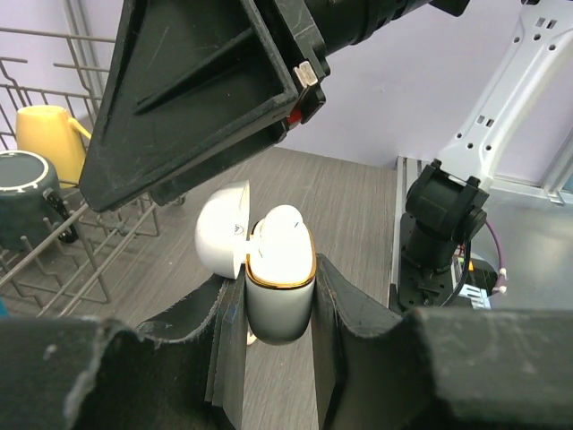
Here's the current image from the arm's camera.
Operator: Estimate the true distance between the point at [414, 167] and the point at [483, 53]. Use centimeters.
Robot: 23.3
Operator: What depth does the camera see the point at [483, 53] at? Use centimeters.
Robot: 61.1
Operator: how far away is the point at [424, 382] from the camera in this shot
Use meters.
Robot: 0.034
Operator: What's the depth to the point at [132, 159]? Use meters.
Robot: 0.117
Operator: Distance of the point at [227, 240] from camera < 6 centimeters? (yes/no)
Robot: no
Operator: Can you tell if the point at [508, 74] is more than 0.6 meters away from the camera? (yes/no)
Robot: no
